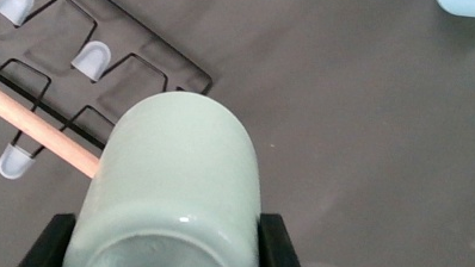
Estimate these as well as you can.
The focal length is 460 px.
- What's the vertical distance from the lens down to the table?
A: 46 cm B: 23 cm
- A: 46 cm
